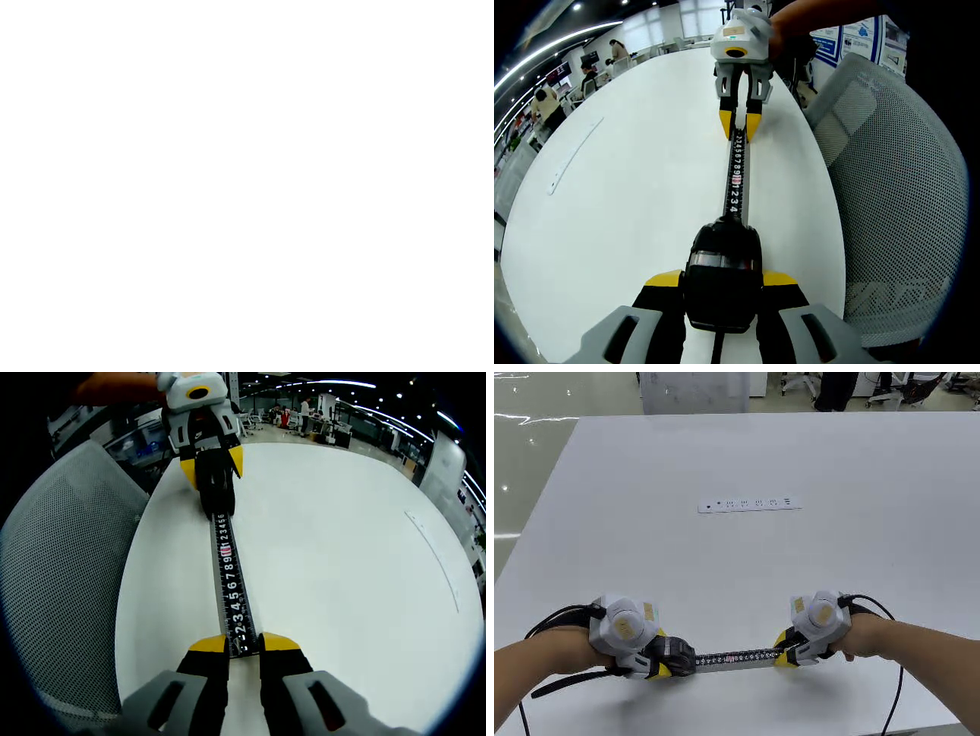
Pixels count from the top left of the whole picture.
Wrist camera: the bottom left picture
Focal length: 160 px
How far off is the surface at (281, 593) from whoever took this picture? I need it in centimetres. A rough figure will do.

15 cm from the camera.

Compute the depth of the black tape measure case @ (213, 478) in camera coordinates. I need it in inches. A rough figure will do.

The camera is 7 in from the black tape measure case @ (213, 478).

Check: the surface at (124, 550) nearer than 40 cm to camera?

yep

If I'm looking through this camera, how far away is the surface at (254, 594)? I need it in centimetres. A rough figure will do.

Depth: 15 cm.

